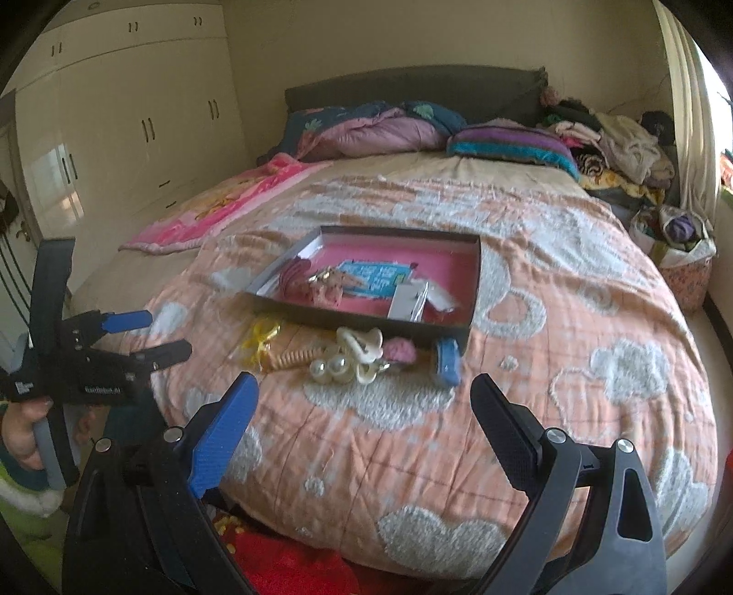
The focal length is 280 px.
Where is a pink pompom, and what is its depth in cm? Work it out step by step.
Location: (398, 350)
Endpoints: (382, 347), (416, 353)
Size in pixels = sqrt((416 - 382)^2 + (353 - 347)^2) = 35 px
Actual size ≈ 3.5 cm
Distance from the camera = focal length * actual size / size in pixels = 280 * 3.5 / 35 = 28.0 cm
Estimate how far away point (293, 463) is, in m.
0.231
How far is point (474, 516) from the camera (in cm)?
16.8
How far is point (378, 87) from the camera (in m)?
1.730
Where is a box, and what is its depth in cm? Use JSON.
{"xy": [446, 259], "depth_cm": 43.9}
